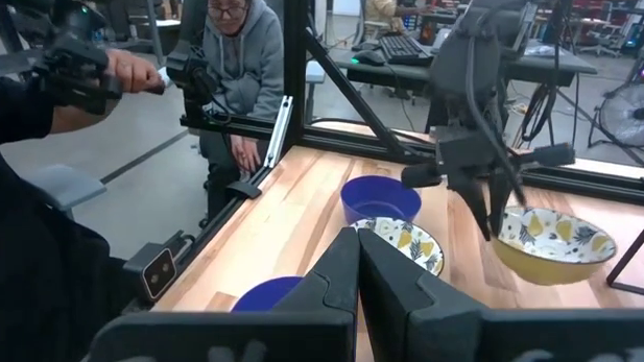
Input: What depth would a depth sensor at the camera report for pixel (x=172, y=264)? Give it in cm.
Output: 38.5 cm
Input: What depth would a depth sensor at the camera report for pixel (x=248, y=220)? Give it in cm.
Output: 50.4 cm
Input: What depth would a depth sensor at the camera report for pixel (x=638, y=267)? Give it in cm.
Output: 45.7 cm
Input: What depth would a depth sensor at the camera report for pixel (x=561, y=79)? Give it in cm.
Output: 98.6 cm
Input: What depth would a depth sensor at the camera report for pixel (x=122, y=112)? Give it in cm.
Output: 280.2 cm
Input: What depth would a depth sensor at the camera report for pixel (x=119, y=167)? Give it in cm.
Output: 207.9 cm
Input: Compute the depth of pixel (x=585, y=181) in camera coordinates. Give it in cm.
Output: 63.0 cm
